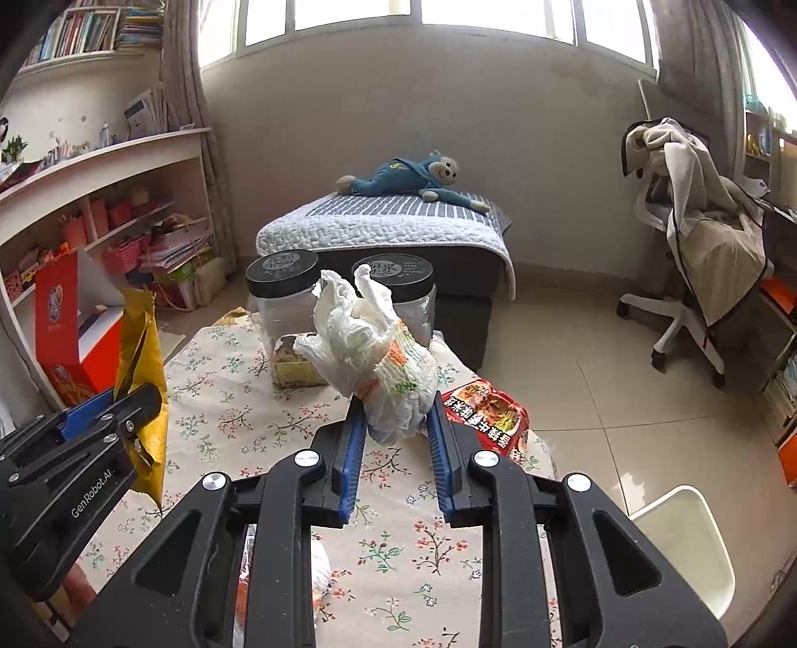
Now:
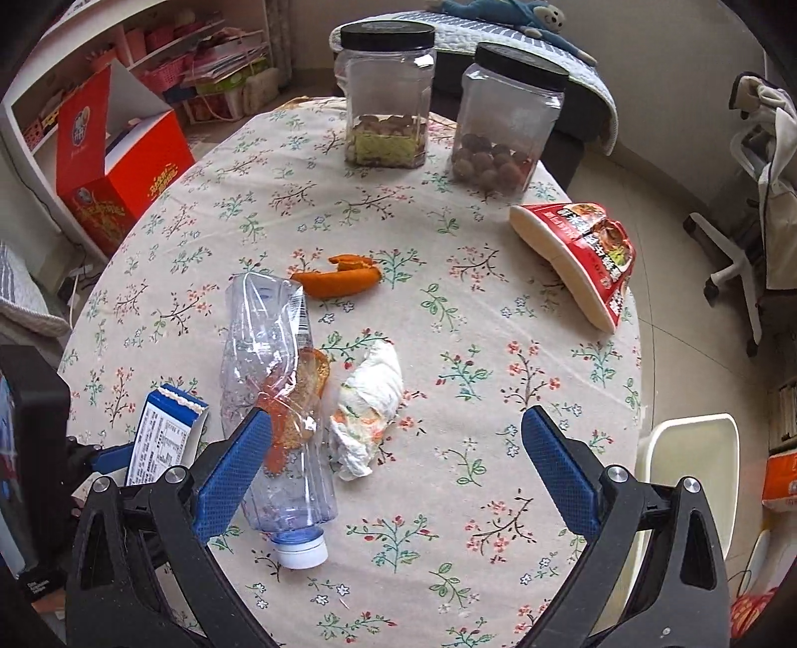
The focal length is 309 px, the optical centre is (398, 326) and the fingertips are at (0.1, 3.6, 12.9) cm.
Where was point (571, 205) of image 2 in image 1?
[459, 389]
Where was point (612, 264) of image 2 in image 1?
[500, 433]
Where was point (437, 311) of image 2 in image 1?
[352, 510]
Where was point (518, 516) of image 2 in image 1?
[448, 646]
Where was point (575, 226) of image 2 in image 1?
[458, 413]
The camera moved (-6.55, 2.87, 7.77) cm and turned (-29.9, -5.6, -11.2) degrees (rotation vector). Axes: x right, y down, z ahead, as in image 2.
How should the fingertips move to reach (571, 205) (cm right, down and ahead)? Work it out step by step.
In image 1: (459, 389)
Lens distortion: too large to triangulate
Depth: about 25.0 cm
Right of the camera: about 16.9 cm
Down from the camera: about -11.8 cm
From the fingertips = (right, down, depth) - fingertips = (16.9, -11.8, 25.0) - (0.1, 3.6, 12.9) = (16.8, -15.4, 12.1) cm
Is that point where the fingertips would close? no
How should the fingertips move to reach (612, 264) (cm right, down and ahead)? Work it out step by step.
In image 1: (500, 433)
Lens distortion: too large to triangulate
Depth: about 22.1 cm
Right of the camera: about 19.0 cm
Down from the camera: about -5.5 cm
From the fingertips = (right, down, depth) - fingertips = (19.0, -5.5, 22.1) - (0.1, 3.6, 12.9) = (18.9, -9.1, 9.2) cm
Is that point where the fingertips would close? no
